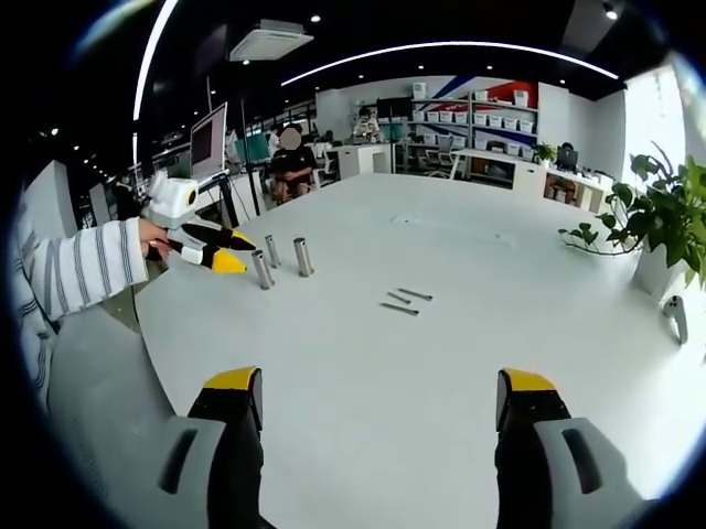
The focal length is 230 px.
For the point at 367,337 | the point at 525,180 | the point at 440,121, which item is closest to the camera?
the point at 367,337

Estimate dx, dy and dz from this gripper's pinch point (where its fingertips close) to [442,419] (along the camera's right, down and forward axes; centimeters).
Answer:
(6.5, 7.6, 5.0)

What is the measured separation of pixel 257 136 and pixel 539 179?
9.572ft

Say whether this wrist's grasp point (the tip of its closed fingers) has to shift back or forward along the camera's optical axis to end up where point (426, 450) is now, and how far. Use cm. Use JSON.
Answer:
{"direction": "forward", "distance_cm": 2.6}

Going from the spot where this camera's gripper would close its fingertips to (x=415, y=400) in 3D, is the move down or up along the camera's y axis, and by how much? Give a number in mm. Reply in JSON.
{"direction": "down", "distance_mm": 64}

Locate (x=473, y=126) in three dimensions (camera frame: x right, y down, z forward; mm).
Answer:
(2297, -3124, 4014)

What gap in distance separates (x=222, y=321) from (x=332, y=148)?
13.487 feet

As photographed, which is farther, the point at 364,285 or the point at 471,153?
the point at 471,153

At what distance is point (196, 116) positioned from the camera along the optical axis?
10.713 ft

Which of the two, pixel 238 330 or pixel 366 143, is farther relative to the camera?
pixel 366 143

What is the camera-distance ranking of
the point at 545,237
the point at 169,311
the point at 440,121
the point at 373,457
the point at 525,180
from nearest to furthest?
the point at 373,457, the point at 169,311, the point at 545,237, the point at 525,180, the point at 440,121

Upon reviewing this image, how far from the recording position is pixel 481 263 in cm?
38.7

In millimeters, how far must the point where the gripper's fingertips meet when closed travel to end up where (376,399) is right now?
99

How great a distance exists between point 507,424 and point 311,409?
0.17 meters

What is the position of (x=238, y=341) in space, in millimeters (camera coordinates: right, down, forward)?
(-173, 96, 269)

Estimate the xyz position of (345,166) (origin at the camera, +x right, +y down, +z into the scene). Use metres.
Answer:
(-0.357, -1.656, 3.506)

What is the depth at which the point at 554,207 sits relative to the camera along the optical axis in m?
0.68

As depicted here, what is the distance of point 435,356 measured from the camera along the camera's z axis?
239mm

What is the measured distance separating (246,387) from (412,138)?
597.0 cm

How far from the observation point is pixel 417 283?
352 mm

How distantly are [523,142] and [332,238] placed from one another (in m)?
5.18

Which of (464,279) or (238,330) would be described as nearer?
(238,330)

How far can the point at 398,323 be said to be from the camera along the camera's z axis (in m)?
0.29

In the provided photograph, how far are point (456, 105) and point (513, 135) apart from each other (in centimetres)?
143.9

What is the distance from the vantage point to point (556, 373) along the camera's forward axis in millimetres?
185

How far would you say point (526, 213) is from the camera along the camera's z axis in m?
0.61

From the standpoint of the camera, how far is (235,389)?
10.7 centimetres
